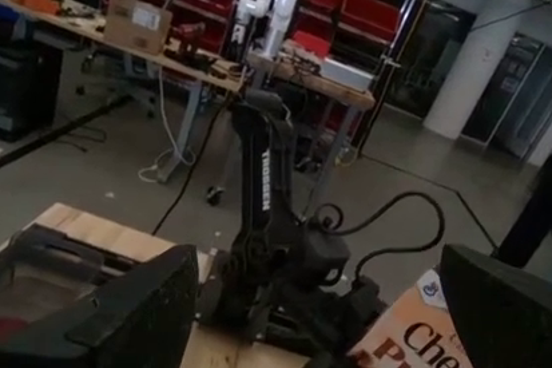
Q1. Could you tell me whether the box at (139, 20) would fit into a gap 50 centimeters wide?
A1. yes

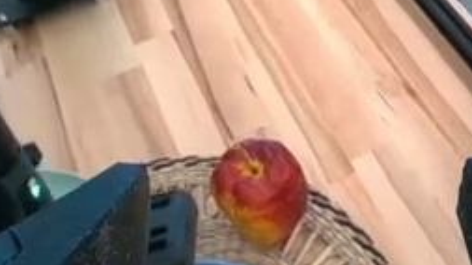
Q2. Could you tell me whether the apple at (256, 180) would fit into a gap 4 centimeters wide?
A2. no

